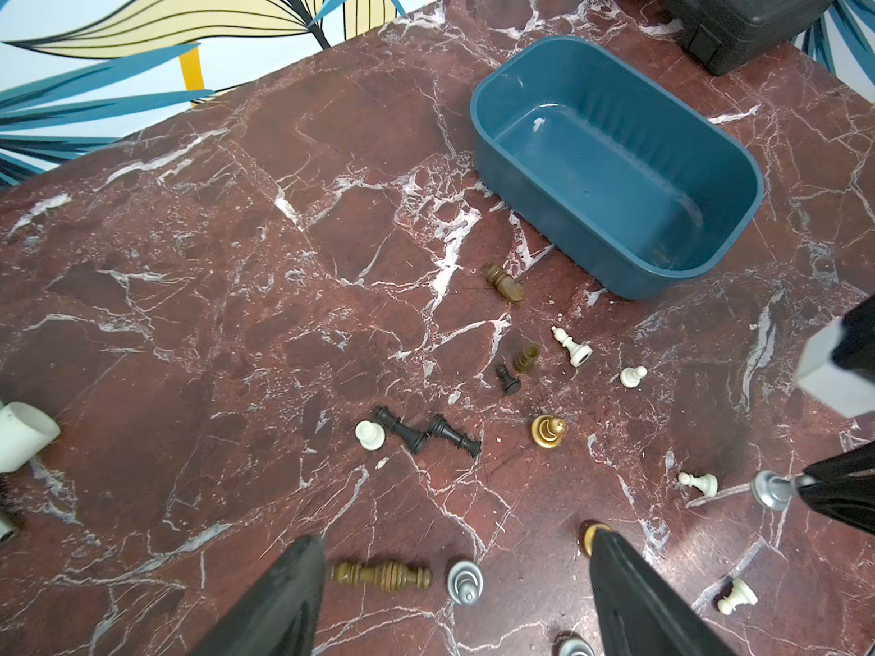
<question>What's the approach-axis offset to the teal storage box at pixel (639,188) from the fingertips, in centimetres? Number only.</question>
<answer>34.9</answer>
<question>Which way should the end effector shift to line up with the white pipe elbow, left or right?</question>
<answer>left</answer>
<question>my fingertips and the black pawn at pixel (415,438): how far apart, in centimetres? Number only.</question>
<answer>19.5</answer>
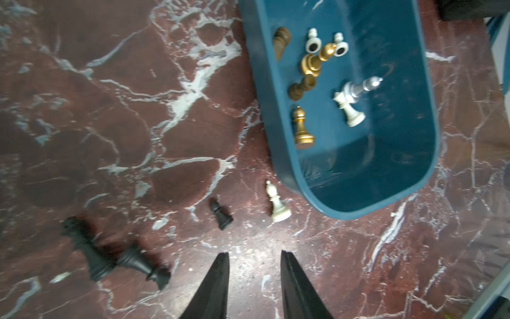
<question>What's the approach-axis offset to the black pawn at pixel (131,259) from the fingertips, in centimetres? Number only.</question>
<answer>2.6</answer>
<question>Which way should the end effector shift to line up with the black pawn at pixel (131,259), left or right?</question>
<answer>left</answer>
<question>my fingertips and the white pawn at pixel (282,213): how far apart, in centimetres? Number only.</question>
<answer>8.3</answer>
